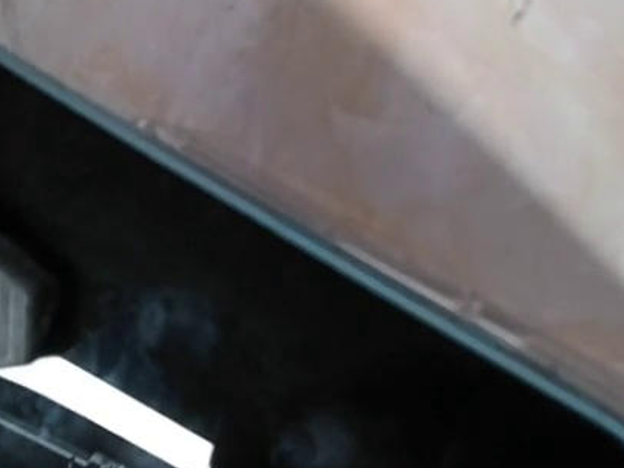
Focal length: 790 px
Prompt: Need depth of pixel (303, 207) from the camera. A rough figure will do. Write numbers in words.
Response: sixteen centimetres

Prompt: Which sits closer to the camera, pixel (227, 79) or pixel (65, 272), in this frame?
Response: pixel (65, 272)

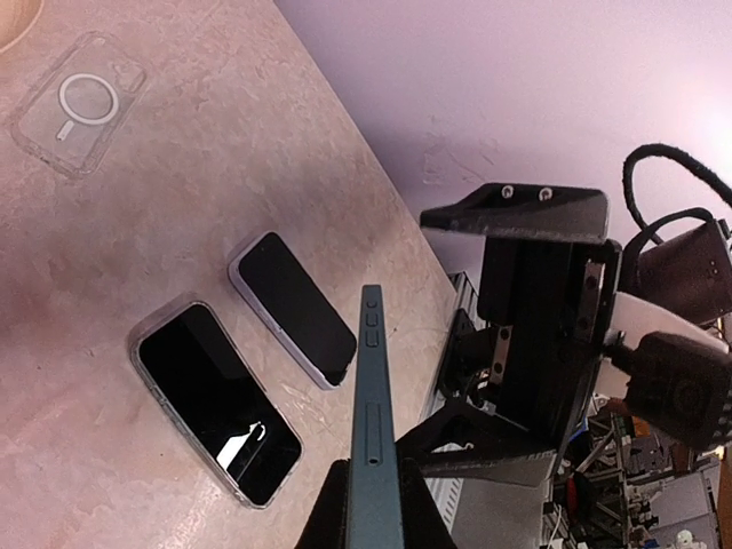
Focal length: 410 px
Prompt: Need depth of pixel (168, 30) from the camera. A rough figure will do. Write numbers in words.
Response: thirty-five centimetres

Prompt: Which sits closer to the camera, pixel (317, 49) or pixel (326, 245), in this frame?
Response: pixel (326, 245)

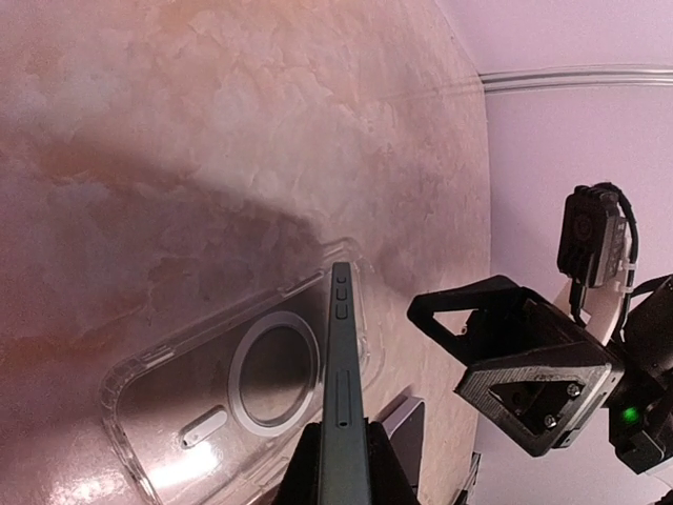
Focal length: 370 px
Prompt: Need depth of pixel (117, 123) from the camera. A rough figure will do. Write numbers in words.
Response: nine centimetres

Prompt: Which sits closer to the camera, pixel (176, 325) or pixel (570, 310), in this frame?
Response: pixel (176, 325)

